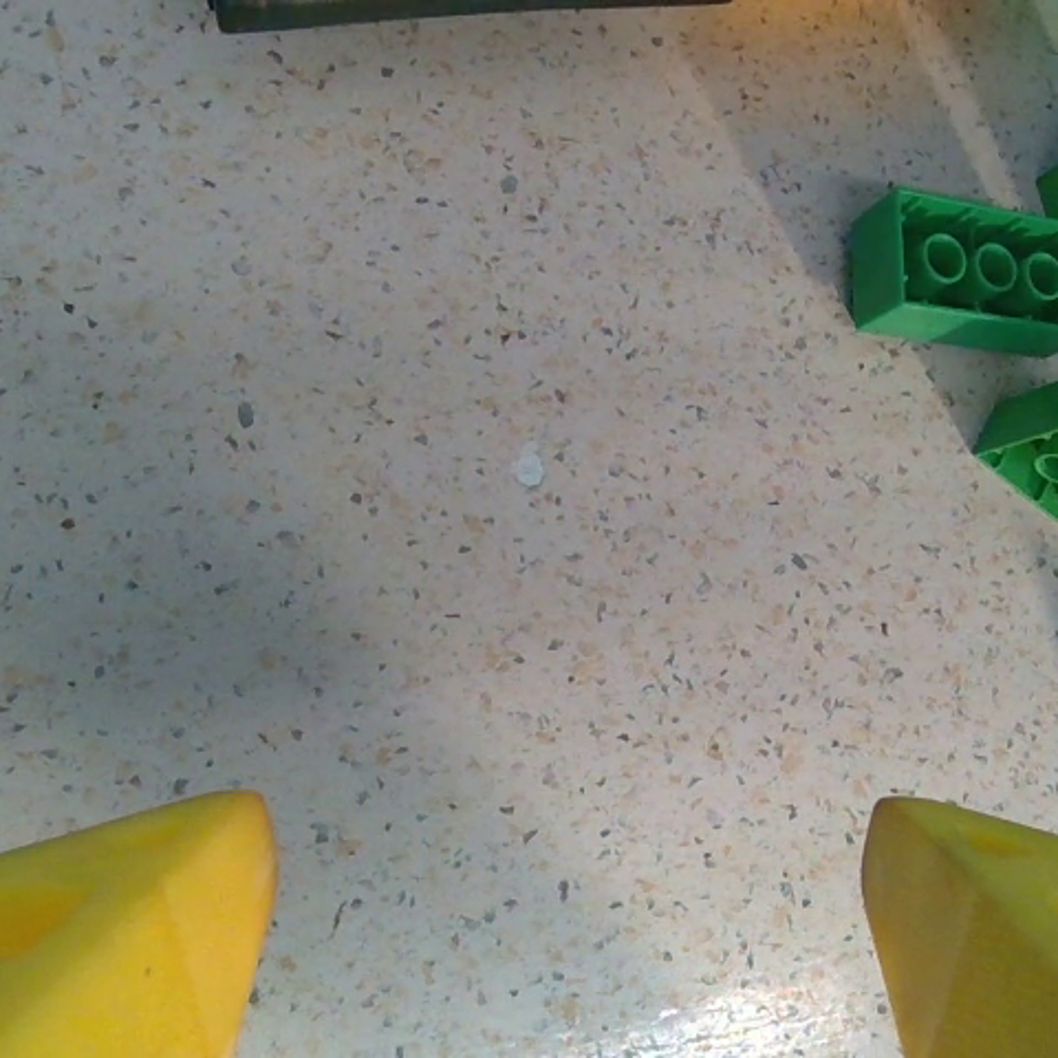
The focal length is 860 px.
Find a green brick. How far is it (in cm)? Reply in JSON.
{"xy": [948, 270], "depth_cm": 22.0}
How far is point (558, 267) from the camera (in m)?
0.21
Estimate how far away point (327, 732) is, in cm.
18.0
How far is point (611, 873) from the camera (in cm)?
19.2
